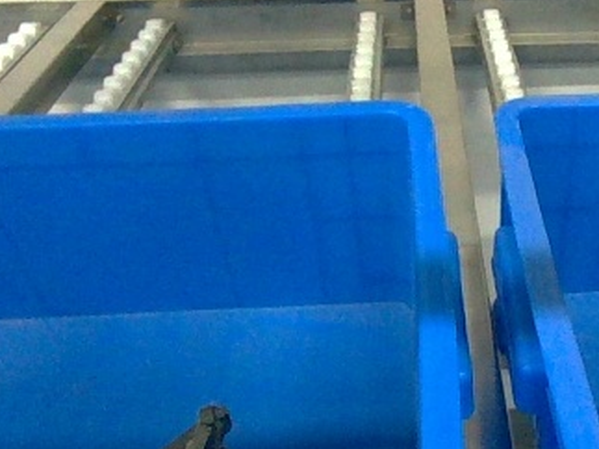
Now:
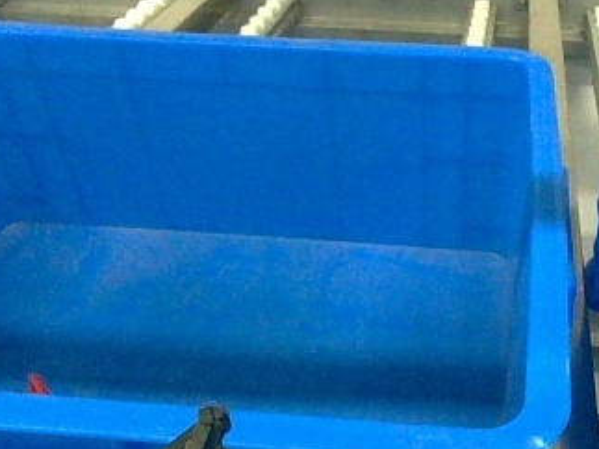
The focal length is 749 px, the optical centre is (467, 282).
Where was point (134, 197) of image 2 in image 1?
[4, 288]
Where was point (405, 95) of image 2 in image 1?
[283, 158]
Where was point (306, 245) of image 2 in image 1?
[201, 317]
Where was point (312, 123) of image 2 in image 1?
[188, 195]
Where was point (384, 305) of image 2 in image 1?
[289, 374]
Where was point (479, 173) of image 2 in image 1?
[372, 227]
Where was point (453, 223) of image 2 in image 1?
[352, 278]
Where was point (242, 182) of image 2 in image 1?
[121, 261]
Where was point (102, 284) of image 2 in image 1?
out of view
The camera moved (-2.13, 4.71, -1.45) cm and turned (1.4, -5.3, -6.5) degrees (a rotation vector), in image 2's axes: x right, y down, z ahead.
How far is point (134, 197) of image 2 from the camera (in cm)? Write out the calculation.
Same point in image 1: (4, 288)
Lens distortion: small
Without the rotation = (4, 288) rotated by (-1.4, 5.3, 6.5) degrees = (96, 260)
Parallax in y = 260 − 197 = 63 px
Pixels from centre = 260 − 282 = -22 px
Depth = (focal length × move down − pixels from centre × move ahead) / parallax = (749 × 4.71 − (-22) × (-1.45)) / 63 = (3527.79 − 31.9) / 63 = 3495.89 / 63 = 55.5 cm
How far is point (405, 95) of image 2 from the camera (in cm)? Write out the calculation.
Same point in image 1: (283, 158)
Lens distortion: small
Without the rotation = (283, 158) rotated by (-1.4, 5.3, 6.5) degrees = (369, 163)
Parallax in y = 163 − 95 = 68 px
Pixels from centre = 163 − 282 = -119 px
Depth = (focal length × move down − pixels from centre × move ahead) / parallax = (749 × 4.71 − (-119) × (-1.45)) / 68 = (3527.79 − 172.55) / 68 = 3355.24 / 68 = 49.3 cm
